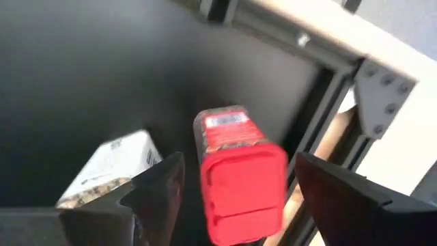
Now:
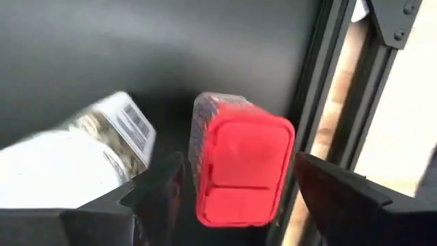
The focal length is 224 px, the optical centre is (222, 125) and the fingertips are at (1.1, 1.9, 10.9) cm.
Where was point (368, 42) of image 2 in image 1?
[351, 126]
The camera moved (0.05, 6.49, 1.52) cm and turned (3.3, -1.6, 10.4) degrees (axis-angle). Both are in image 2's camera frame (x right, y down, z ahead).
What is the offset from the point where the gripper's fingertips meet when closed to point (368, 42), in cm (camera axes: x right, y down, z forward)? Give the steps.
Match in image 1: (351, 126)
Lens distortion: small
With the camera's turn undone = (351, 126) rotated by (-3.3, 1.6, -10.4) degrees = (358, 115)
Shift in y = 115 - 42 = 73 px
Pixels from centre = 115 - 125 = -10 px
Depth = (focal length * move down - pixels from centre * move ahead) / shift = (224 * 6.49 - (-10) * 1.52) / 73 = (1453.76 - (-15.2)) / 73 = 1468.96 / 73 = 20.1 cm
Right of the camera ≈ 13.3 cm
Down from the camera ≈ -7.6 cm
Offset = (right, down, depth) - fingertips = (13.3, -7.6, 20.1) - (1.1, 1.9, 10.9) = (12.2, -9.5, 9.2) cm
Between the fingers? no
